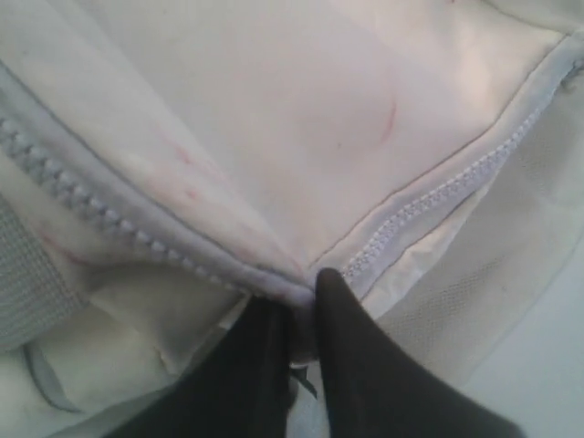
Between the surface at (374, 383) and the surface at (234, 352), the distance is 26mm.
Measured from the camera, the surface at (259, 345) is 83mm away.
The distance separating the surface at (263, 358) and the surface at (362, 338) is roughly 19mm.
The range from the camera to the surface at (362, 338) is 84mm.
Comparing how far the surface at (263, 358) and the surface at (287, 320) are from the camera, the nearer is the surface at (263, 358).
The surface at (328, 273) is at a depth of 119mm.
